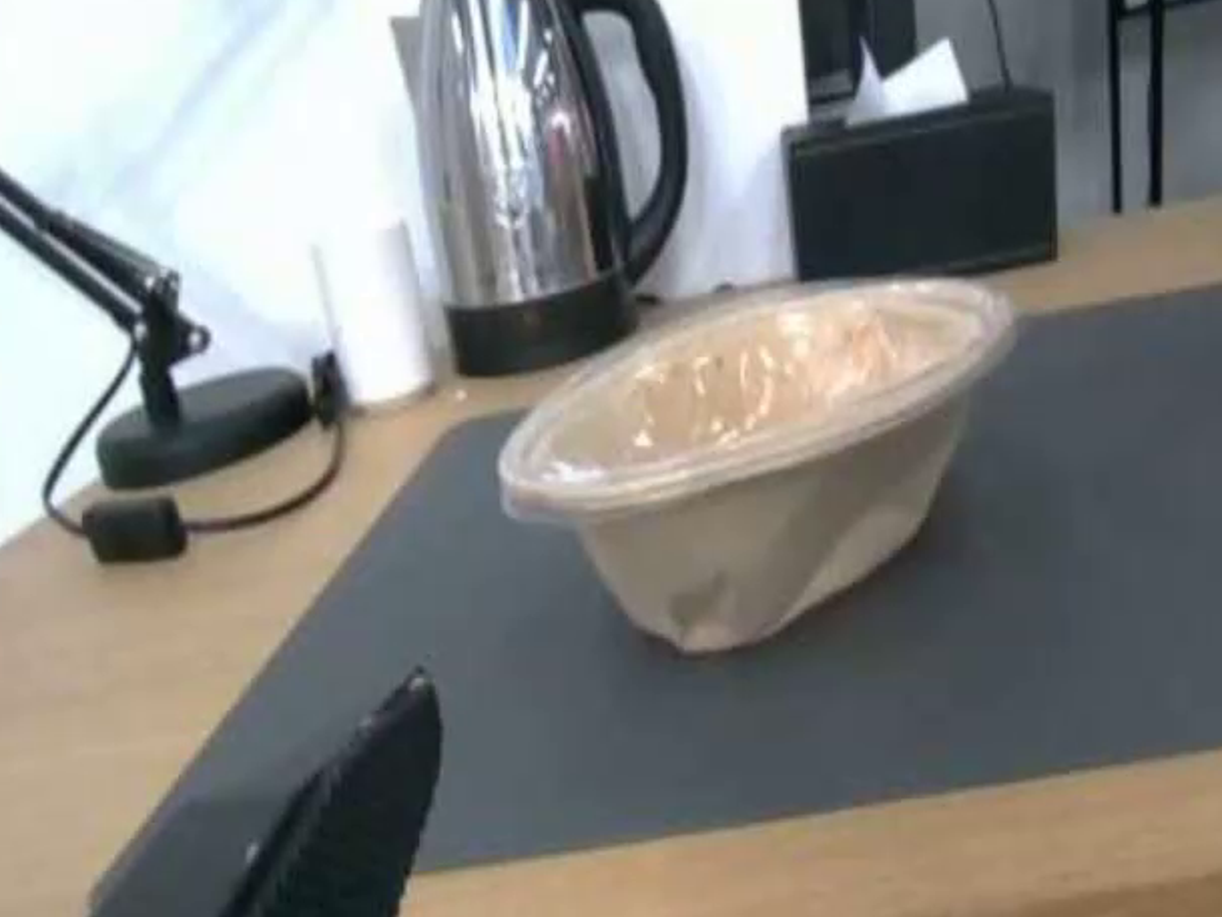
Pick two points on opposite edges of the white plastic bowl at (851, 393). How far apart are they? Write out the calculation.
Actual size ≈ 18.8 cm
Opposite edges: (589, 555), (1004, 300)
Size in the image = √((1004 - 589)² + (555 - 300)²) = 487 px
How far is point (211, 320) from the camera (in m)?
0.899
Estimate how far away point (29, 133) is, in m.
0.846
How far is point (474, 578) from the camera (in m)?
0.461
